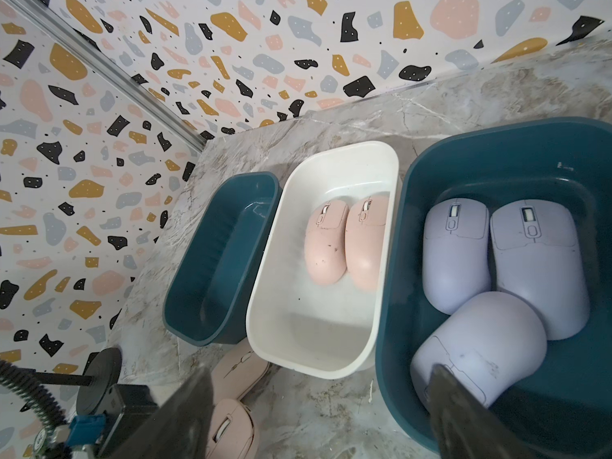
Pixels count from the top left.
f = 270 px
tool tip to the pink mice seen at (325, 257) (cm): 24
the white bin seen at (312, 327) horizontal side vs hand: left
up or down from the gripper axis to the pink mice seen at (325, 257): down
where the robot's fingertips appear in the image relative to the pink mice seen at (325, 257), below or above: below
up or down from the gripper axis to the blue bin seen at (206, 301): down
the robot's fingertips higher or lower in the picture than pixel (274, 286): lower
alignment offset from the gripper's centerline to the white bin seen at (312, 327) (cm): left: 1, then down: 17
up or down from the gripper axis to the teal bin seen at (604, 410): down
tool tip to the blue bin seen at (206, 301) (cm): 42
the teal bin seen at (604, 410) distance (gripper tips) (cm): 22
